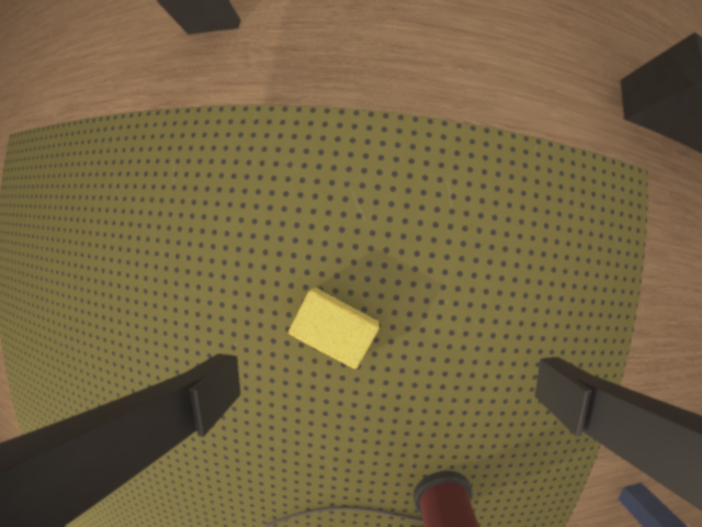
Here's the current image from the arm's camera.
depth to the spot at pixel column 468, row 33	39.2 inches.
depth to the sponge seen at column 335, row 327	15.6 inches.
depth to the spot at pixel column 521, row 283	16.2 inches.
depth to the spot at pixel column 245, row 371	17.6 inches.
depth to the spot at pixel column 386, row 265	16.7 inches.
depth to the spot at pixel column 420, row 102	40.4 inches.
